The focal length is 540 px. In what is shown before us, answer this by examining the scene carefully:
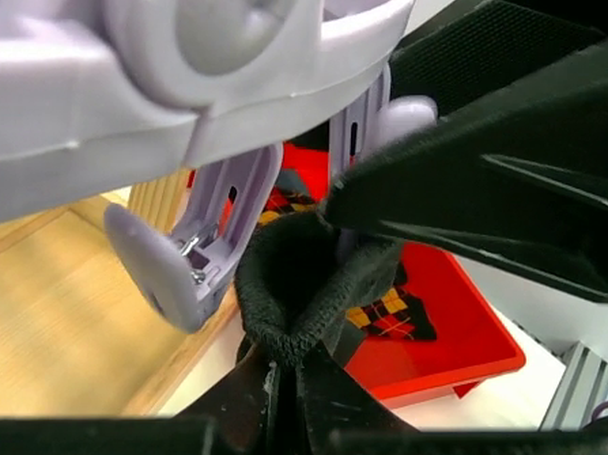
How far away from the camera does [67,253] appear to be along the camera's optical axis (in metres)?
0.55

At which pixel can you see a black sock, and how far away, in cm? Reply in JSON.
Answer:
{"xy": [312, 279], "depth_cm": 14.4}

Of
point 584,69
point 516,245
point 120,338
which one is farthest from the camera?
point 120,338

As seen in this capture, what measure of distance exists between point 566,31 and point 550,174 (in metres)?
0.06

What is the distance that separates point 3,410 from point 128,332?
0.419 ft

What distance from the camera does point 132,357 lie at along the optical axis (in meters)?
0.48

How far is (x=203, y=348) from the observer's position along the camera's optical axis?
1.626ft

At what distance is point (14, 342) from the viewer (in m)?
0.45

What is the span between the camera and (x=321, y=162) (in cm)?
84.6

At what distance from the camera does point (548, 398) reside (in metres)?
0.68

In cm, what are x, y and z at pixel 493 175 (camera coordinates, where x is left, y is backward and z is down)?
(-4.1, -11.7, -1.1)

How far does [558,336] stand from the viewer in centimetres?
80.7

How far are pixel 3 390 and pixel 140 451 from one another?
469 mm

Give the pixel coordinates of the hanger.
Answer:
[53, 82]

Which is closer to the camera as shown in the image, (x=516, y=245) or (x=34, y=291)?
(x=516, y=245)

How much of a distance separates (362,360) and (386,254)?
0.48 m

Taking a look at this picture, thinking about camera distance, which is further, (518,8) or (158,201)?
(158,201)

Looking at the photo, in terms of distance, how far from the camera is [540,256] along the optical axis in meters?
0.13

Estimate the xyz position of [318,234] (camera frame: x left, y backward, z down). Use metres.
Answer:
(-0.004, -0.151, 0.002)
